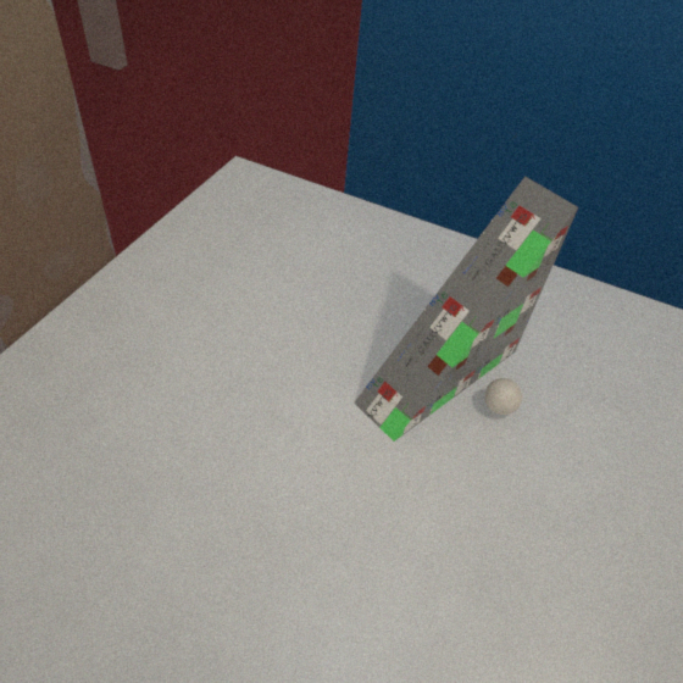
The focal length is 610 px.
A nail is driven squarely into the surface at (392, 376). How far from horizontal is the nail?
44 deg
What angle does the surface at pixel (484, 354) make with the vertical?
0 deg
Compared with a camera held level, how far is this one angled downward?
48 deg
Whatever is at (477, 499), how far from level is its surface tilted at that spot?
0 deg
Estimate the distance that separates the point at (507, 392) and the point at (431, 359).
6 centimeters
